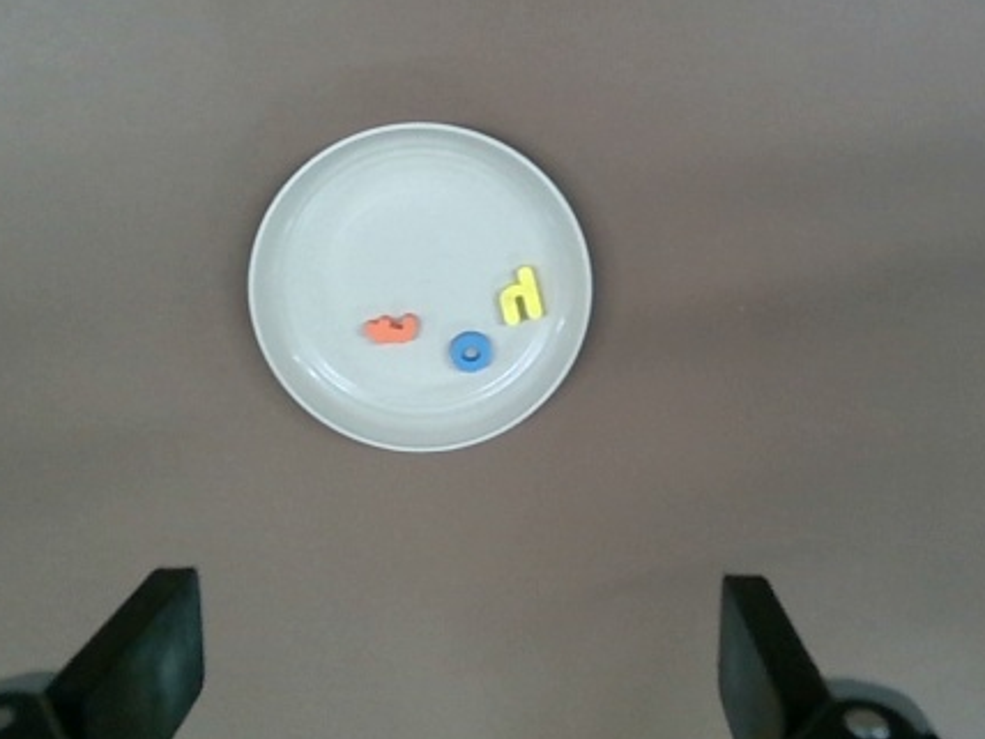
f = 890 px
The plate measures 8 inches across.
